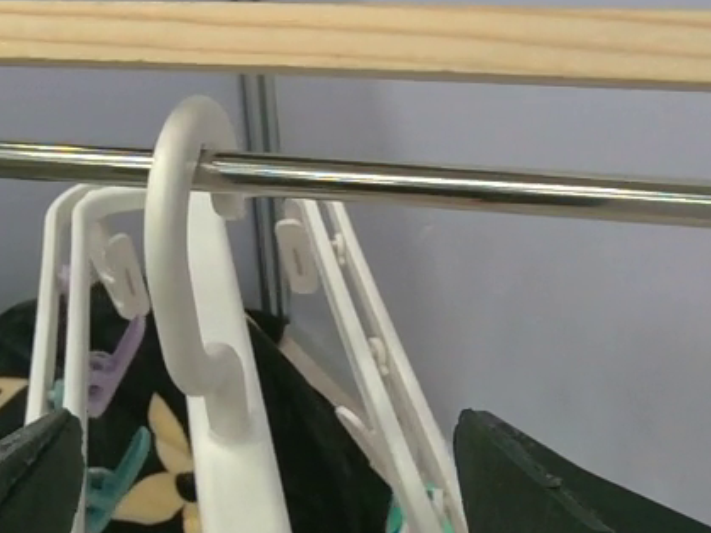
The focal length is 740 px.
Which one is closer up, pixel 642,192 or pixel 17,374?

pixel 642,192

Which one is closer up, pixel 669,486 or pixel 347,22?

pixel 347,22

Which one is closer up, pixel 533,197 or pixel 567,34?

pixel 567,34

How far back from the lens is pixel 29,460 in m?

0.110m

Pixel 17,374 and pixel 533,197: distance in m?

0.564m

Next, the distance between pixel 669,486 and pixel 29,460. Use m.

0.553m

